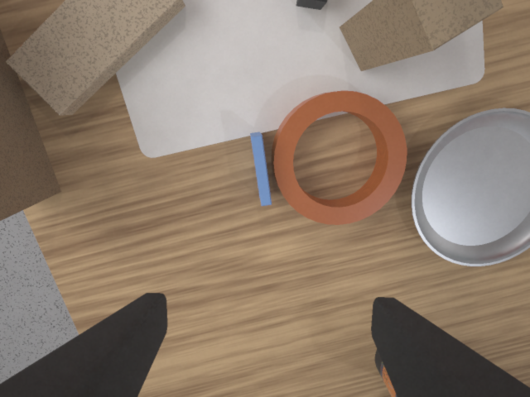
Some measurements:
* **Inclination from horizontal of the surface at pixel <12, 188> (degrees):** 90 deg
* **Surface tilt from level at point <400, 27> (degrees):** 90 deg
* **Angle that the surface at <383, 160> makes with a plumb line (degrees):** 1 deg
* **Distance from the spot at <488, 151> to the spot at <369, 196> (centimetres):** 11.7 cm
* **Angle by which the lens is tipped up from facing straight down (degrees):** 15 deg
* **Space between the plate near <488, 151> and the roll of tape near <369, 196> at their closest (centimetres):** 1.6 cm
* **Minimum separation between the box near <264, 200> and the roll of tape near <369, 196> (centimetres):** 0.6 cm
